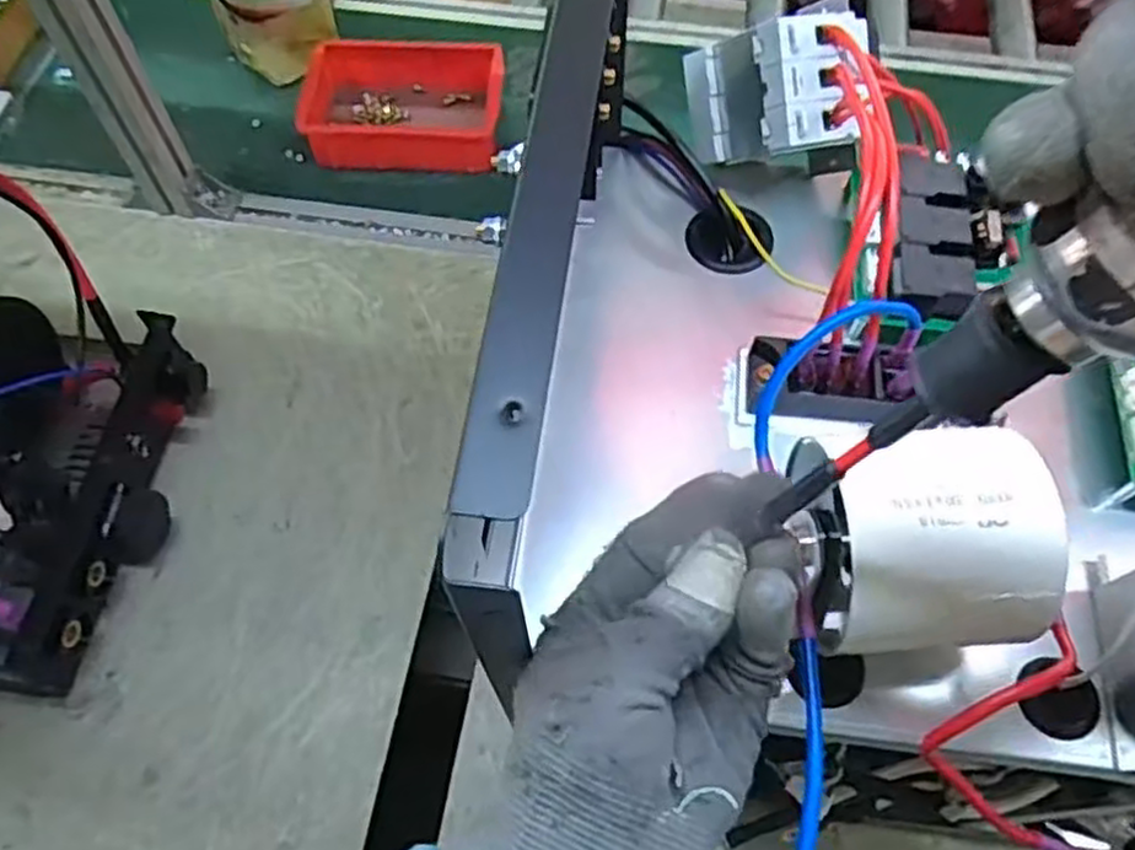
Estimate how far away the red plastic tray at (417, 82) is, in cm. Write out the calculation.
Opposite edges: (296, 105), (500, 110)
True size ≈ 21.6 cm
Apparent size = √((500 - 296)² + (110 - 105)²) = 204 px
Focal length ≈ 860 px
Depth = focal length · true size / apparent size = 860 · 21.6 / 204 = 91.1 cm
